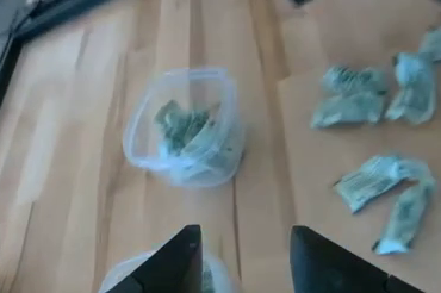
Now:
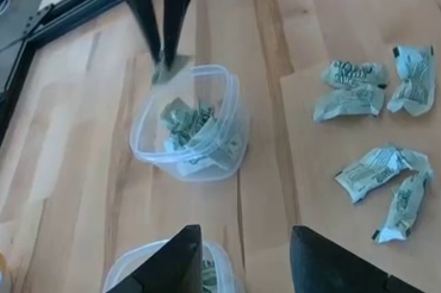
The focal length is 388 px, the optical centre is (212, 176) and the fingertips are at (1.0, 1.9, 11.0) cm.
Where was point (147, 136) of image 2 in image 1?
[140, 138]
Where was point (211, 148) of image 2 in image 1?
[208, 155]
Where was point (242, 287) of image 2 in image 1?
out of view
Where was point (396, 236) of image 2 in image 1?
[397, 247]
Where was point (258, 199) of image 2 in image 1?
[254, 207]
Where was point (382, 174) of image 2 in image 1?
[381, 183]
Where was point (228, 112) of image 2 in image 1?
[225, 117]
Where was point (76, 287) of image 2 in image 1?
out of view
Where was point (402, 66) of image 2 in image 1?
[402, 73]
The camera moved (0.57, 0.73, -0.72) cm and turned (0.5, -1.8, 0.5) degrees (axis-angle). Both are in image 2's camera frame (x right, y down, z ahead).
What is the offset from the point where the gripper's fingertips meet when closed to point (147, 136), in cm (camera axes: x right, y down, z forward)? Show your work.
Match in image 1: (140, 138)
Lens distortion: small
With the camera's turn undone = (140, 138) rotated by (-0.5, 1.8, -0.5) degrees = (152, 142)
Disparity in y = 142 − 136 = 6 px, too small to triangulate
Depth ≈ 32.2 cm
Right of the camera = (x − centre x) × depth ÷ focal length = (147 − 212) × 32.2 ÷ 388 = -5.4 cm
Down from the camera = (y − centre y) × depth ÷ focal length = (136 − 176) × 32.2 ÷ 388 = -3.3 cm
From the fingertips = (right, down, depth) − fingertips = (-5.4, -3.3, 32.2) − (1.0, 1.9, 11.0) = (-6.4, -5.2, 21.2) cm
Between the fingers? no
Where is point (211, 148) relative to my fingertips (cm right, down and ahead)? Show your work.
Match in image 1: (208, 155)
Lens distortion: small
With the camera's turn undone = (208, 155) rotated by (-0.5, 1.8, -0.5) degrees = (220, 158)
Disparity in y = 158 − 148 = 10 px
Pixels from centre = 158 − 176 = -18 px
Depth = (focal length × move down − pixels from centre × move ahead) ÷ disparity = (388 × 0.73 − (-18) × (-0.72)) ÷ 10 = (283.24 − 12.96) ÷ 10 = 270.28 ÷ 10 = 27.0 cm
Right of the camera = (x − centre x) × depth ÷ focal length = (211 − 212) × 27.0 ÷ 388 = -0.1 cm
Down from the camera = (y − centre y) × depth ÷ focal length = (148 − 176) × 27.0 ÷ 388 = -1.9 cm
From the fingertips = (right, down, depth) − fingertips = (-0.1, -1.9, 27.0) − (1.0, 1.9, 11.0) = (-1.1, -3.8, 16.0) cm
Between the fingers? no
